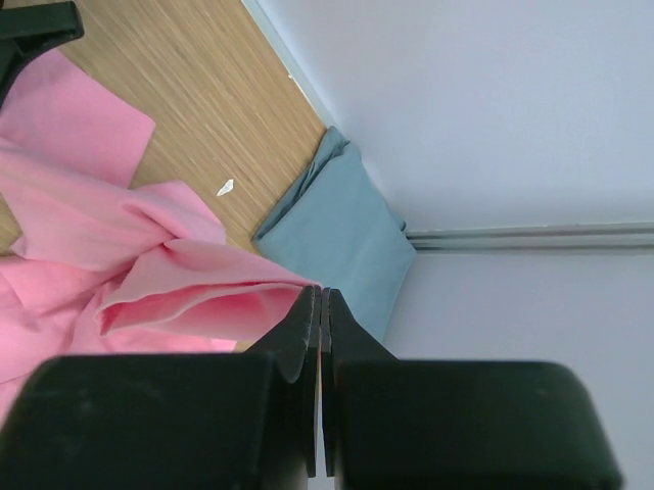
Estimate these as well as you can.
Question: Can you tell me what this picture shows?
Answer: A dark two-fingered gripper is at a crumpled piece of pink fabric on a wood-grain surface, with a folded blue-grey cloth nearby against a pale wall or panel.

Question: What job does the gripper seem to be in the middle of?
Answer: Picking up or folding cloth

Question: Guess how far the blue-grey shirt near column 342, row 231 is from the lens. Report lengths in millimetres.
Answer: 564 mm

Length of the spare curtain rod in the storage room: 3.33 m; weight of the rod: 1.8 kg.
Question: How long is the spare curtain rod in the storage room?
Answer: 3.33 m

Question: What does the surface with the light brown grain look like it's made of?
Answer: Wood or wood-look laminate

